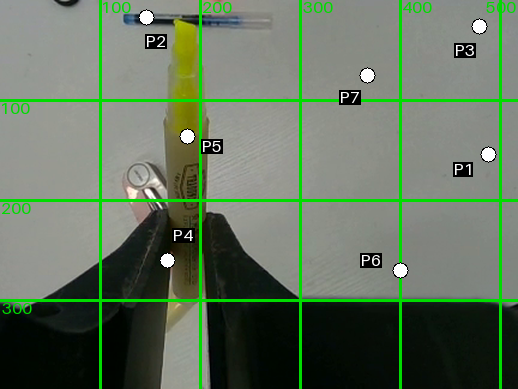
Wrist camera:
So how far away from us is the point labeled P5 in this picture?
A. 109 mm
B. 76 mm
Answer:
A
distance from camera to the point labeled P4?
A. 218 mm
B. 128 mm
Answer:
B
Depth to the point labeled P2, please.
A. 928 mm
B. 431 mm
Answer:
B
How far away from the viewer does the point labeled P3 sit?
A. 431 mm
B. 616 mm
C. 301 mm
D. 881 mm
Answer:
A
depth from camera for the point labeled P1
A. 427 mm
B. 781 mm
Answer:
A
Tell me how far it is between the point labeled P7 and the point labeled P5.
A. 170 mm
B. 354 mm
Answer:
B
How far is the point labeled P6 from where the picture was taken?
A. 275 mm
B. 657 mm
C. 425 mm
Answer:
C
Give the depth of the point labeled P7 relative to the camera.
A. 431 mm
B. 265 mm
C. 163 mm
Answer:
A
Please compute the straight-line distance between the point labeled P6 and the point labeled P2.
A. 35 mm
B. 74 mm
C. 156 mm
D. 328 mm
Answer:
D
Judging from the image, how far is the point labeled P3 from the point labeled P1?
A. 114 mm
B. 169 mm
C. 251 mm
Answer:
A
